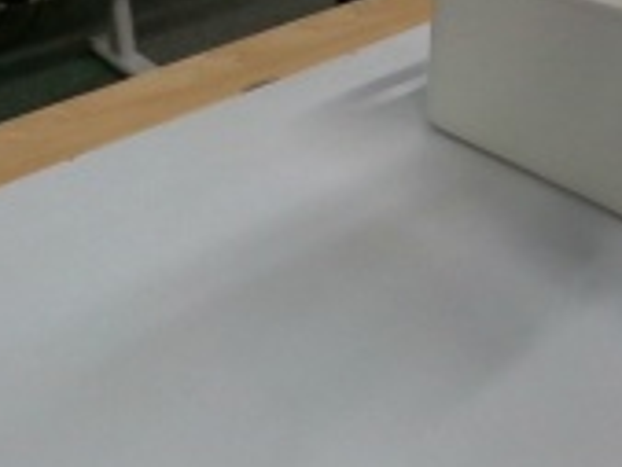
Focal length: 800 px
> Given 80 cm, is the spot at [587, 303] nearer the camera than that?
Yes
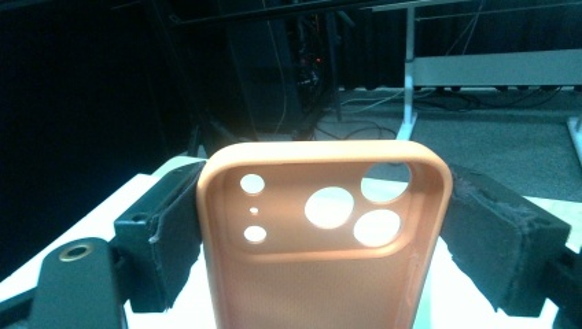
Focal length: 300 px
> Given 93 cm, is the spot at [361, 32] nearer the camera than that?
No
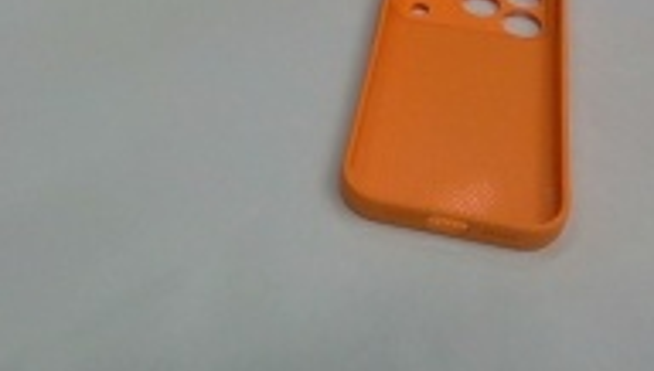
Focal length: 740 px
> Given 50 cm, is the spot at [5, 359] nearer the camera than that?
Yes
